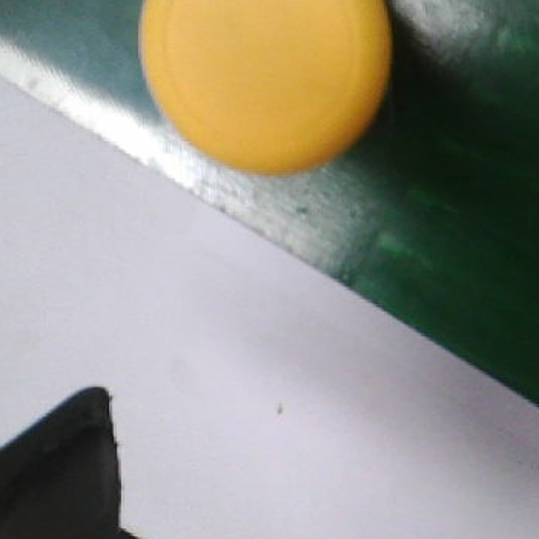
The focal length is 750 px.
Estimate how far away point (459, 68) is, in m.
0.185
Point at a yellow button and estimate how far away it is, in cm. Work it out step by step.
Location: (267, 36)
Edge pixels: (140, 41), (390, 41)
Size in pixels = 390 - 140 = 250 px
Physical size ≈ 4.0 cm
Depth = focal length · physical size / size in pixels = 750 · 4.0 / 250 = 12.0 cm
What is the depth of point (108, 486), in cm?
10.7
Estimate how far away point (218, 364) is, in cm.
27.7
